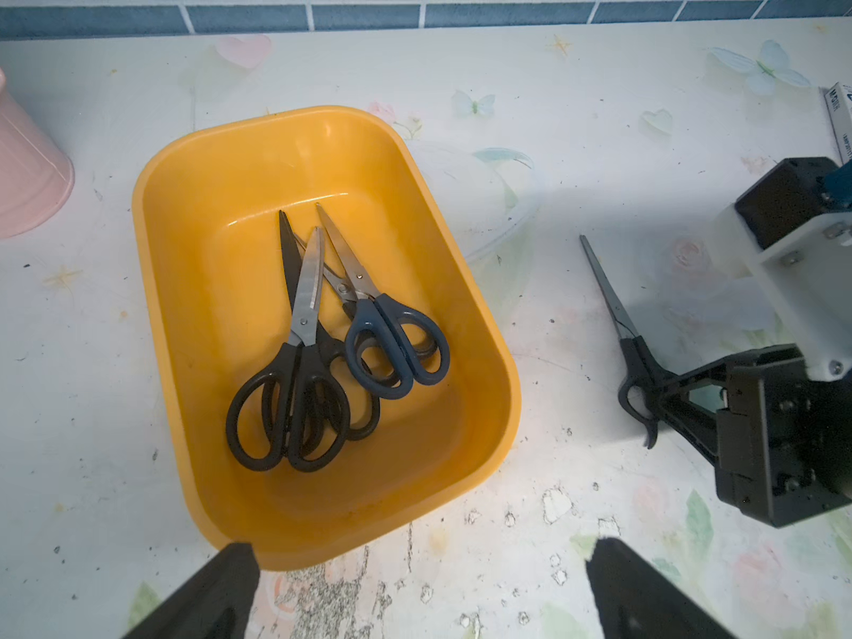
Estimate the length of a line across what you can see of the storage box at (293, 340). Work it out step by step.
Actual span: about 16.3 cm
Endpoints: (159, 370), (482, 298)
Apparent span = sqrt((482 - 159)^2 + (370 - 298)^2) = 331 px
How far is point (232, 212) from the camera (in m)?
0.264
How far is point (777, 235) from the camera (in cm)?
15.6
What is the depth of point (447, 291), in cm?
22.7
